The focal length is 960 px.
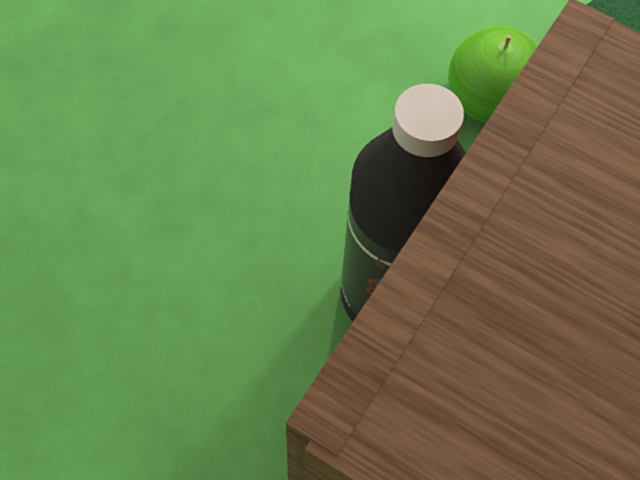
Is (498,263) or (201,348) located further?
(201,348)

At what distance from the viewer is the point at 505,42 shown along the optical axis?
600 millimetres

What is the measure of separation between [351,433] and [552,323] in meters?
0.073

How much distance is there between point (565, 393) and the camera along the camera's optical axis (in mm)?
291

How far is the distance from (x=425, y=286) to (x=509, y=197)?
0.146ft

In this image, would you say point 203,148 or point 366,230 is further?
point 203,148

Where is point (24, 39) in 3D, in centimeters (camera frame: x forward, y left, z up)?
(67.3, 20.7, 14.0)

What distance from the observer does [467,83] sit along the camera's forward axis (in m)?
0.611

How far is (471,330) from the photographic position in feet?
0.982

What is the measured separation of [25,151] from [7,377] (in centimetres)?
15.6

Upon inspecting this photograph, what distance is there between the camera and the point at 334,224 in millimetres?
611

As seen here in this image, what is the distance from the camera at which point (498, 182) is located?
32.3 cm

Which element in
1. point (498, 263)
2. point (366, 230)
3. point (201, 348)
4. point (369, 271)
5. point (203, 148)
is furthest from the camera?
point (203, 148)

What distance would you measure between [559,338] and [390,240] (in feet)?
0.573

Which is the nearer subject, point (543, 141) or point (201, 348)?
point (543, 141)

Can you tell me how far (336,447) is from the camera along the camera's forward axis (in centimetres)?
28.1

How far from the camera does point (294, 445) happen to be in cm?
30.1

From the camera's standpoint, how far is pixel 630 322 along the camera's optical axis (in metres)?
0.302

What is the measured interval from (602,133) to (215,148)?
346 millimetres

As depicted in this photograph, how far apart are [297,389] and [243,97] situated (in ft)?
0.689

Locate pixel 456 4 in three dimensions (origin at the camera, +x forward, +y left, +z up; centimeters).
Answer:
(69.5, -9.9, 17.0)

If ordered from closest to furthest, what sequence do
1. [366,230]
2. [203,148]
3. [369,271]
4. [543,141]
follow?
1. [543,141]
2. [366,230]
3. [369,271]
4. [203,148]

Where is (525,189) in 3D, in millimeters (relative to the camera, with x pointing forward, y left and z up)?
(323, -69, 17)
